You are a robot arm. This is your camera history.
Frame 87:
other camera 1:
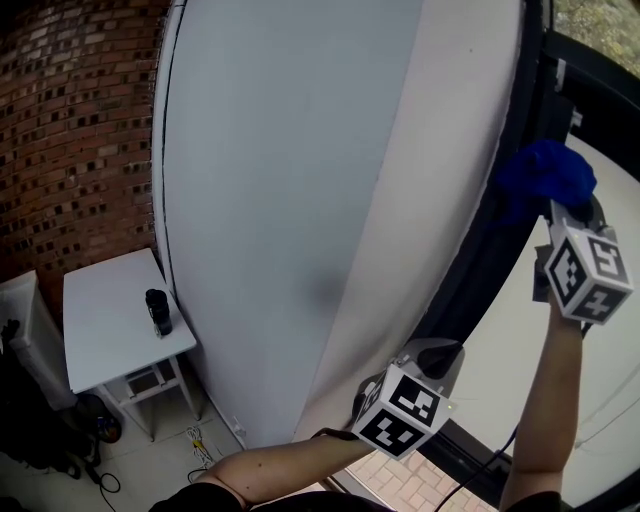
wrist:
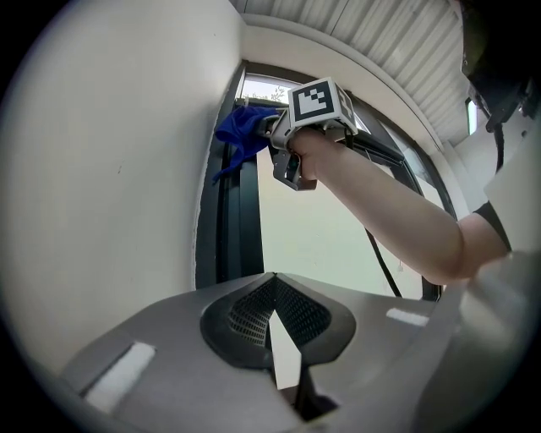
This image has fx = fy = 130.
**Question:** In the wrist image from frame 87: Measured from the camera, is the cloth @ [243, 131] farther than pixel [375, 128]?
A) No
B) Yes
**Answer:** A)

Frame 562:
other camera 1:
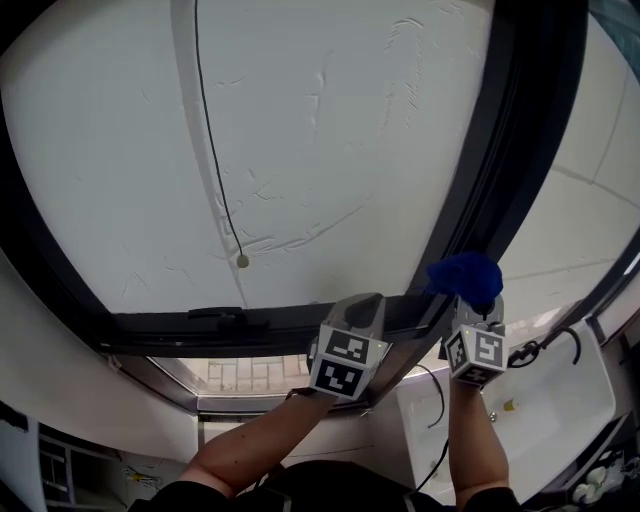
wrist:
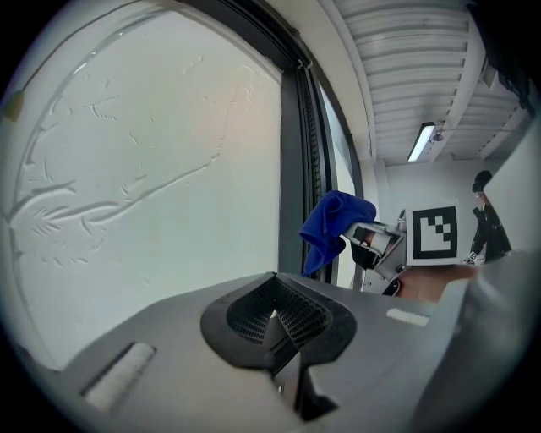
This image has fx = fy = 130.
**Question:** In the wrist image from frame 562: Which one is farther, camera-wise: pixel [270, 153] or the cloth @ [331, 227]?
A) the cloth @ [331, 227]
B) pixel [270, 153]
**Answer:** B)

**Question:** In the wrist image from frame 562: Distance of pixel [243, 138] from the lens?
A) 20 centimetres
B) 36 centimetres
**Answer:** A)

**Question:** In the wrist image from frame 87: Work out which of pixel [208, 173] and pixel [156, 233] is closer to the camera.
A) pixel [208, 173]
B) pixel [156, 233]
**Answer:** B)

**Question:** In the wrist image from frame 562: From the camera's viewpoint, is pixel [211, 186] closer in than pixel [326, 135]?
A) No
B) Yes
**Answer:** B)

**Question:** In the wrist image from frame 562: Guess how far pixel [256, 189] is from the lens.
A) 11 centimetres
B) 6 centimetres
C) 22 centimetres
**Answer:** C)

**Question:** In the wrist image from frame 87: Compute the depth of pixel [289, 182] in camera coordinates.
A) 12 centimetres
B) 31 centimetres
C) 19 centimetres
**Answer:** C)

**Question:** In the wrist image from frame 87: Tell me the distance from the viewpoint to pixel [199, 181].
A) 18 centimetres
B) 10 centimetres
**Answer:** A)

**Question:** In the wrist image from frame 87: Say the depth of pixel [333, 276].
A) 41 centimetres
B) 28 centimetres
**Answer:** B)

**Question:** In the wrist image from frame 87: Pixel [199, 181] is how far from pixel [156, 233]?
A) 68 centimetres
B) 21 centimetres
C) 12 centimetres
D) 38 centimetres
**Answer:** C)

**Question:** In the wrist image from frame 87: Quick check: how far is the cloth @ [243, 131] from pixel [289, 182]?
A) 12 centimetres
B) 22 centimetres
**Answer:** A)

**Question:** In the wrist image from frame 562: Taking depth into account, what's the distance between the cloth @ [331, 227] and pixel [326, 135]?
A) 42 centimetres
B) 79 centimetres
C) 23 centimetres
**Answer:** C)

